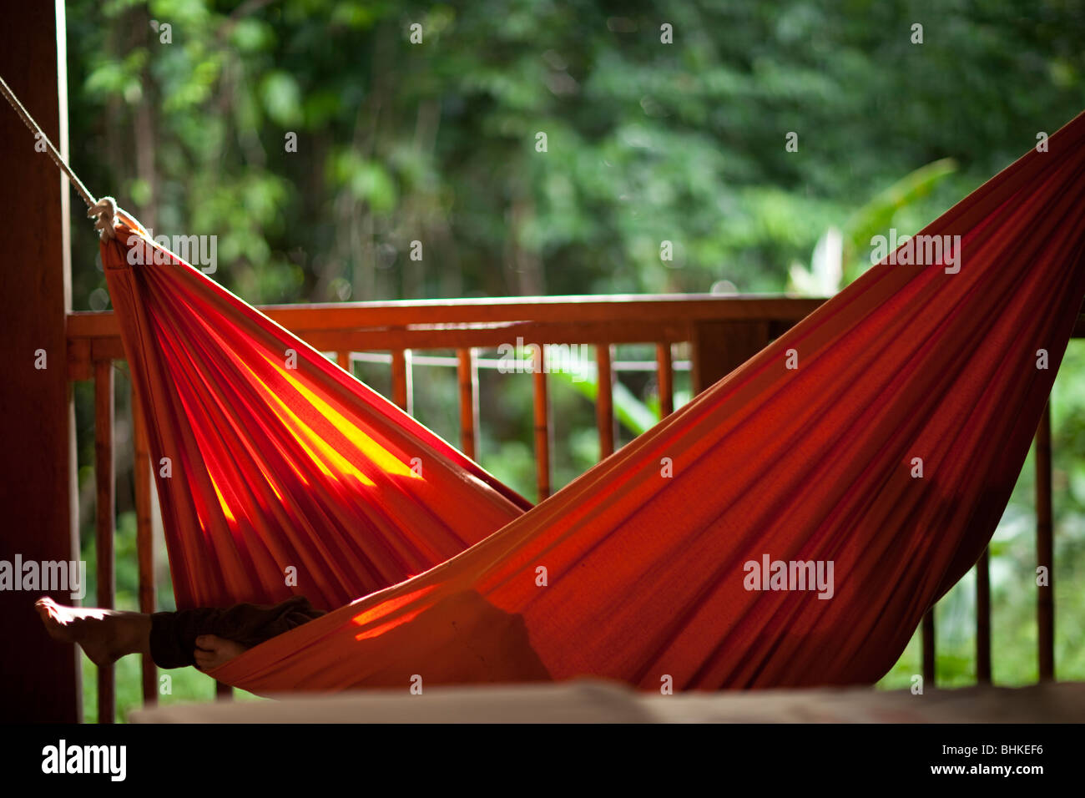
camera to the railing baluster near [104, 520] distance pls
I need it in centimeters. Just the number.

268.3

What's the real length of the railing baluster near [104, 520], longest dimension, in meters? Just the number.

0.720

